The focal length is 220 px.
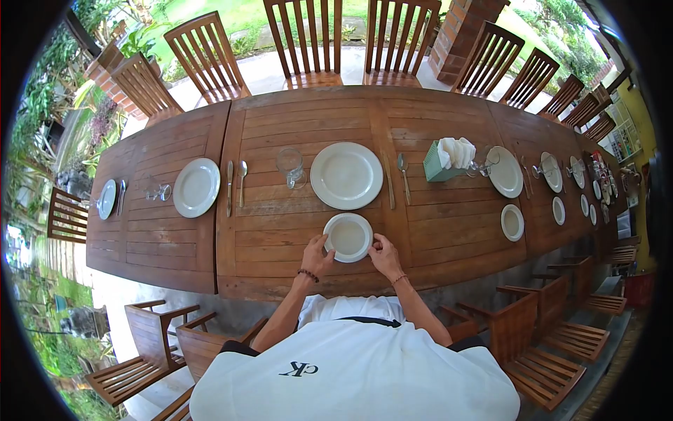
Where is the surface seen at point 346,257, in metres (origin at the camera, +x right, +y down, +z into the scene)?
(0.037, 0.143, 0.612)

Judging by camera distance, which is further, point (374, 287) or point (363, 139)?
point (363, 139)

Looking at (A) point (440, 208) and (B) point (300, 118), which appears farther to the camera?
(B) point (300, 118)

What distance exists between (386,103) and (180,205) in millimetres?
869

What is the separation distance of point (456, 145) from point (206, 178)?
0.80 meters

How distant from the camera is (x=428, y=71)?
1.70 meters

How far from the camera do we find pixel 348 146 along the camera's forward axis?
0.69 metres

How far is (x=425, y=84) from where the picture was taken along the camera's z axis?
1.76 metres

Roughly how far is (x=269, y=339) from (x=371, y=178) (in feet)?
1.74

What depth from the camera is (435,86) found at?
166.5 cm

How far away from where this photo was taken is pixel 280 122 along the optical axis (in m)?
0.74

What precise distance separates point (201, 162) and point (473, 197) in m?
0.99

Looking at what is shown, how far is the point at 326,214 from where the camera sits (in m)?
0.66

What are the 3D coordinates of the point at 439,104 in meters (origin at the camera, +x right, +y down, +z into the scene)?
(0.437, -0.427, 0.739)

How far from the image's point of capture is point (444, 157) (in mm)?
520

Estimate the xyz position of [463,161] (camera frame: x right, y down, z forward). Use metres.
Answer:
(0.372, -0.134, 0.530)

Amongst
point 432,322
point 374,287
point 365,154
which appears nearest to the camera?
point 432,322

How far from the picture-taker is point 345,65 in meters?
1.81

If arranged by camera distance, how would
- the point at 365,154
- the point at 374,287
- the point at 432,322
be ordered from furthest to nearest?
the point at 365,154
the point at 374,287
the point at 432,322

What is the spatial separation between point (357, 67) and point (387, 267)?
1.92 m

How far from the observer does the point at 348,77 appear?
1755 millimetres

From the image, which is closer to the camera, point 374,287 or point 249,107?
point 374,287

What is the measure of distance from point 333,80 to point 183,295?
1902mm
